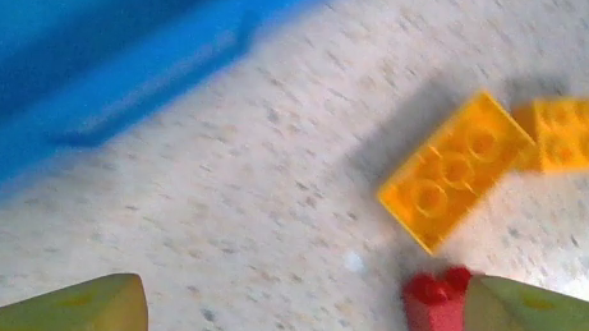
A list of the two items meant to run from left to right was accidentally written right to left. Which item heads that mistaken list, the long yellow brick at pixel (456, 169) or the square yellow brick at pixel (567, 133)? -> the square yellow brick
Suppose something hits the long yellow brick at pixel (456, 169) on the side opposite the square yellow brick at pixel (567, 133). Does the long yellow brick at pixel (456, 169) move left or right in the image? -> right
